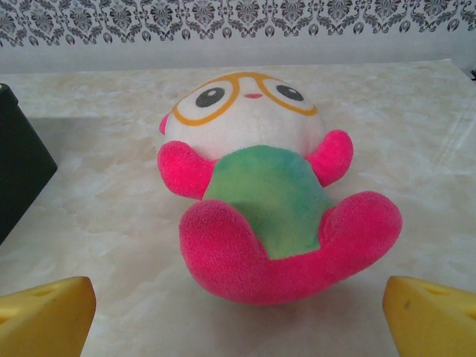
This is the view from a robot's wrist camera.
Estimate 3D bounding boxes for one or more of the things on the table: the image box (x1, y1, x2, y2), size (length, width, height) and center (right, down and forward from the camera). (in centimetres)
1. pink plush toy: [158, 72, 402, 305]; [14.9, 12.0, 8.4]; [1.6, 0.2, 19.5] cm

